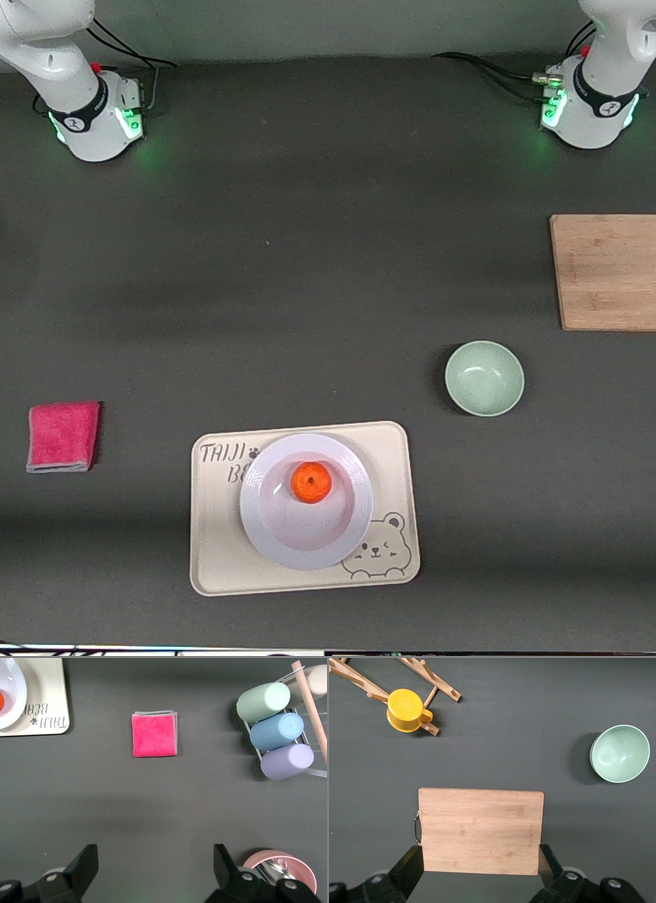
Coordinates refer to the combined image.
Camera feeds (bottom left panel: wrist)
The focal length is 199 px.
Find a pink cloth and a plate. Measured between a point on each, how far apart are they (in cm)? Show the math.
Pink cloth: at (154, 734), depth: about 53.1 cm
Plate: at (11, 688), depth: about 54.3 cm
Offset across the image: about 41.7 cm
Depth offset = 54.3 - 53.1 = 1.2 cm
Total distance = sqrt(offset across the image^2 + depth offset^2) = sqrt(41.7^2 + 1.2^2) = 41.7 cm
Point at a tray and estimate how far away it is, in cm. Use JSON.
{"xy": [48, 704], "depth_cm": 54.8}
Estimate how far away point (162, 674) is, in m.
0.521
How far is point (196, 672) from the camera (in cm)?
51.6
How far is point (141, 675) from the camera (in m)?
0.524
